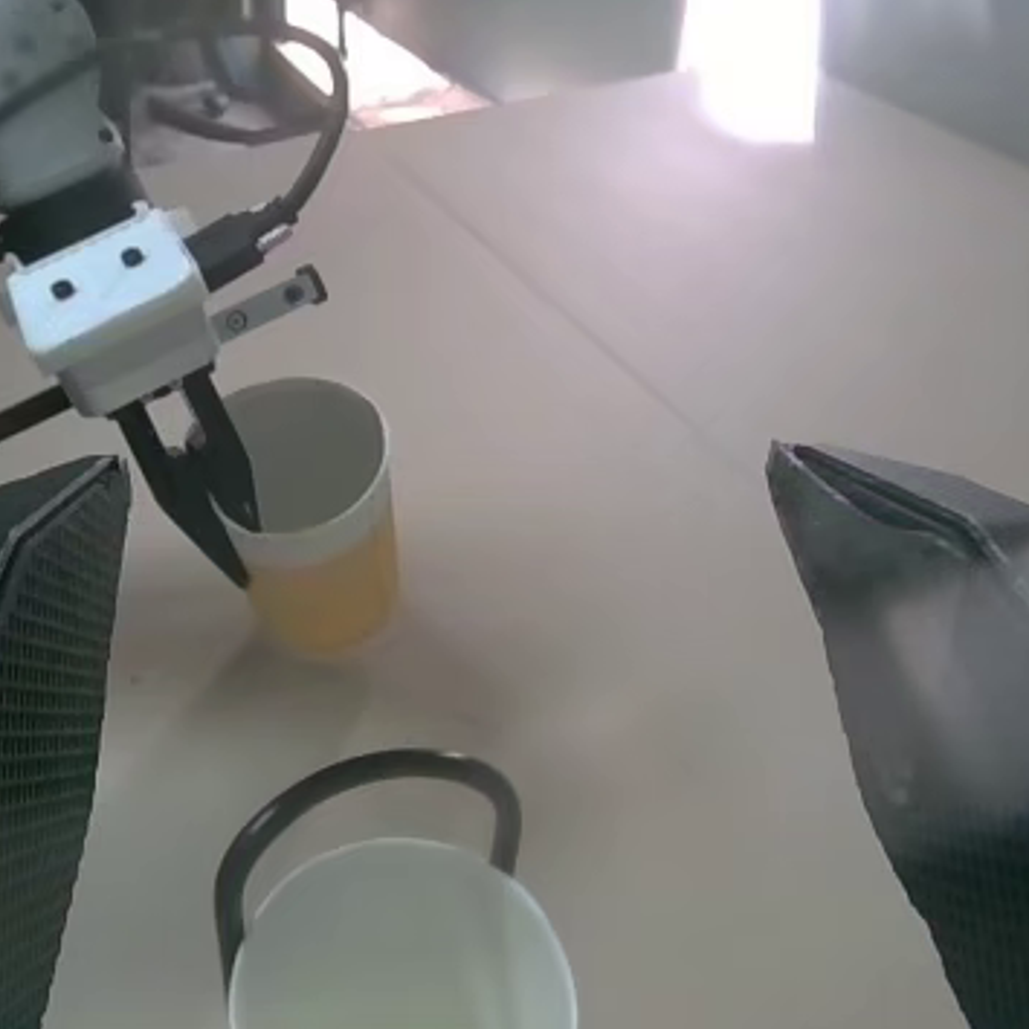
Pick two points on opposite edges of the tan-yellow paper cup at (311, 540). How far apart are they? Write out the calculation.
Actual size ≈ 10.4 cm
Edge pixels: (300, 378), (320, 655)
Size in the image = sqrt((320 - 300)^2 + (655 - 378)^2) = 278 px
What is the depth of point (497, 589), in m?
0.452
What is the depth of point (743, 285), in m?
0.651
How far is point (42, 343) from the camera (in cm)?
29.8
